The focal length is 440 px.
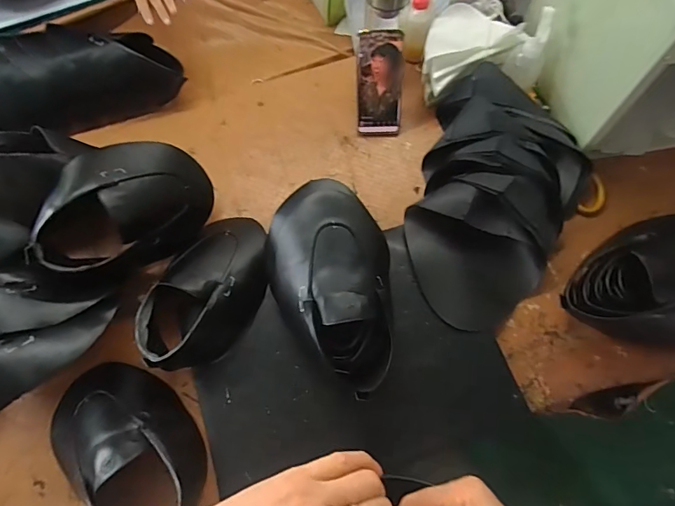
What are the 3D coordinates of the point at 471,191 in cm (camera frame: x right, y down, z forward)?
(19.7, -9.1, 64.7)

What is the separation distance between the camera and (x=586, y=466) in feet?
3.702

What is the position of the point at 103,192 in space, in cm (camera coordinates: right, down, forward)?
(-29.2, -7.6, 54.6)

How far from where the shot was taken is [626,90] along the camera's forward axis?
0.586 metres

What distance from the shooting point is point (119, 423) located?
55.3cm

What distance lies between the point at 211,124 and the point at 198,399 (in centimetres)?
45.9

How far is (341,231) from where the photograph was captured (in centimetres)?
57.3

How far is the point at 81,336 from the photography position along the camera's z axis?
0.535 m

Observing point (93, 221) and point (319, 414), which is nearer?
point (319, 414)

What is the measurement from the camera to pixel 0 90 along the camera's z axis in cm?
70.2

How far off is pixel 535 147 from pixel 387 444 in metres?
0.494

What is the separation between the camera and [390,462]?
21.45 inches

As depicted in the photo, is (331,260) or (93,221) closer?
(331,260)

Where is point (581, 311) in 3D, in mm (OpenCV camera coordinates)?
(328, 78, 589)

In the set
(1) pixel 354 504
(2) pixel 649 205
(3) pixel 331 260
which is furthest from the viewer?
(2) pixel 649 205

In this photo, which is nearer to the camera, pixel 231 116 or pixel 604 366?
pixel 604 366

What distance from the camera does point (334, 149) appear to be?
2.468 ft

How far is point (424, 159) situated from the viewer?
0.735 metres

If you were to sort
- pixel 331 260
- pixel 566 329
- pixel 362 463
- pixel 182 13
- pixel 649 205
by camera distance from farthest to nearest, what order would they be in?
pixel 182 13, pixel 649 205, pixel 566 329, pixel 331 260, pixel 362 463

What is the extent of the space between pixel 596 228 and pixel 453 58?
35.6cm

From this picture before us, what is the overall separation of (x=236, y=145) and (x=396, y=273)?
35.4 centimetres

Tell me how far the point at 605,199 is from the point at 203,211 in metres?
0.635

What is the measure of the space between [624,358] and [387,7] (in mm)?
615
